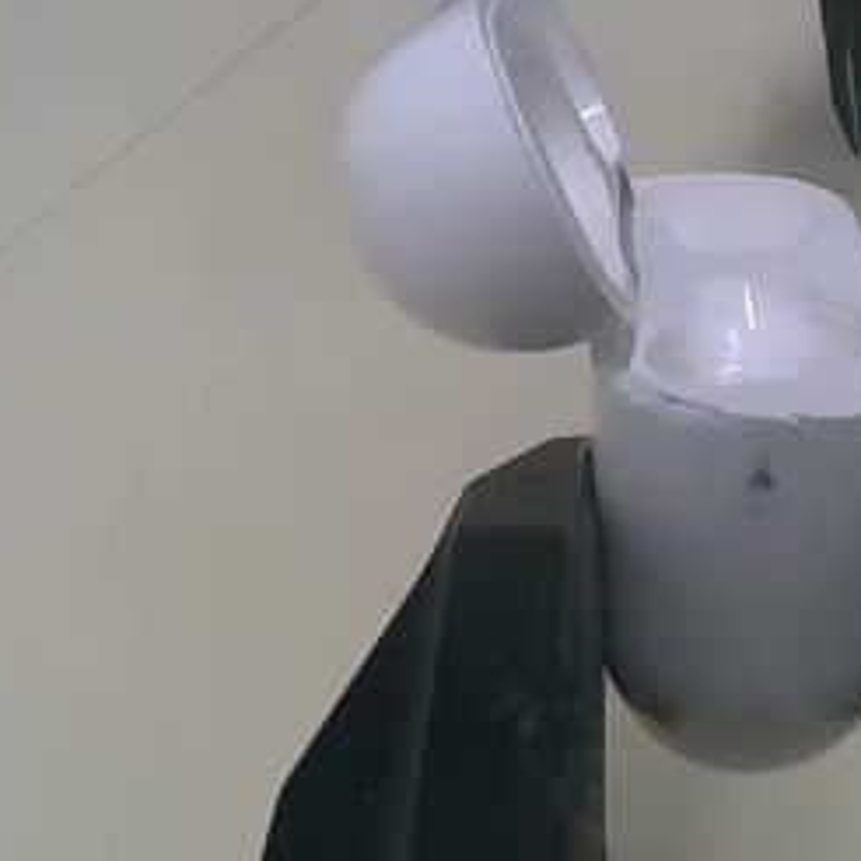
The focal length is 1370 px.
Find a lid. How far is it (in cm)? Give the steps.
Location: (484, 180)
Edges: (419, 26), (554, 349)
Size in pixels = sqrt((554 - 419)**2 + (349 - 26)**2) = 350 px
Real size ~ 2.1 cm
Distance = focal length * real size / size in pixels = 1370 * 2.1 / 350 = 8.2 cm
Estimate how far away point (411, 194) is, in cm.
7.8
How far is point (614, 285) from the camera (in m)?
0.080
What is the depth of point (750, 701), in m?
0.083
